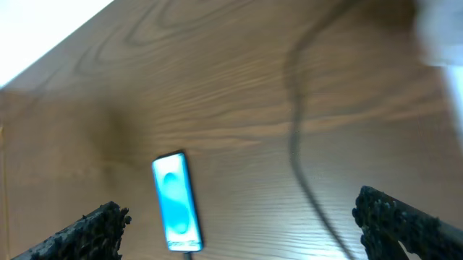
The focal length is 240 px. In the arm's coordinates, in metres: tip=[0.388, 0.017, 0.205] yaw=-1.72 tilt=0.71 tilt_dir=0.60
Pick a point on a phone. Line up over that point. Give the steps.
Phone: pixel (182, 234)
Going straight down, the gripper lands at: (320, 169)
Offset right in the image ≈ -0.212 m
Offset up in the image ≈ -0.118 m
Image right, in the arm's axes = (cos(yaw), sin(yaw)) = (cos(-1.72), sin(-1.72)) = (-0.149, -0.989)
Image up, in the arm's axes = (-sin(yaw), cos(yaw)) = (0.989, -0.149)
Move = offset right * image right + offset up * image up = -0.212 * (-0.149, -0.989) + (-0.118) * (0.989, -0.149) = (-0.085, 0.227) m
Target = tip + move = (0.388, 0.017) + (-0.085, 0.227) = (0.303, 0.244) m
Length of the move = sqrt((-0.085)^2 + 0.227^2) = 0.242 m
Lined up already (within 0.02 m)? 0.242 >= 0.02, so no
